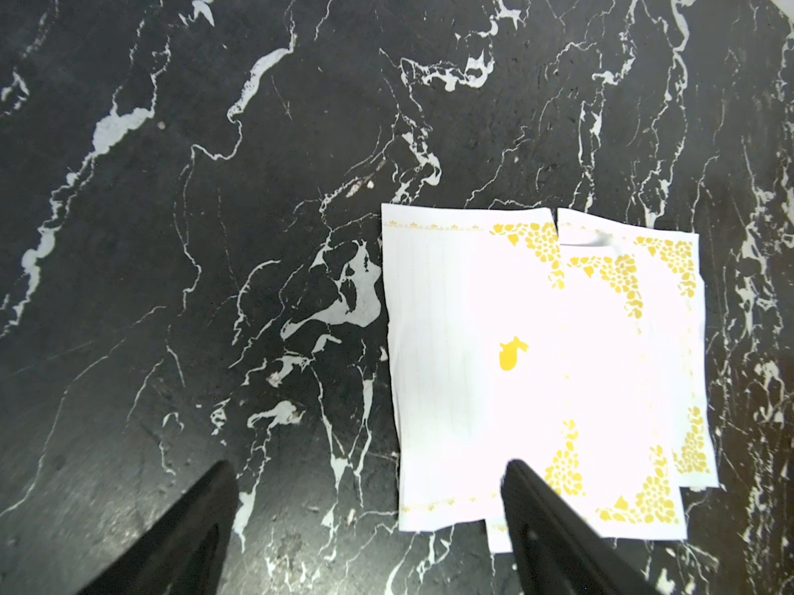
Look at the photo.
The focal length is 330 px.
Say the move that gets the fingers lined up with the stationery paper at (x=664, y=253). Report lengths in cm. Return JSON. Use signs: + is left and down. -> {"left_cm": -18.7, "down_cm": -1.2}
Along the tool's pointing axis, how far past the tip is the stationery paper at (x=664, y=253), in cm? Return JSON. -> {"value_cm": 13.7}
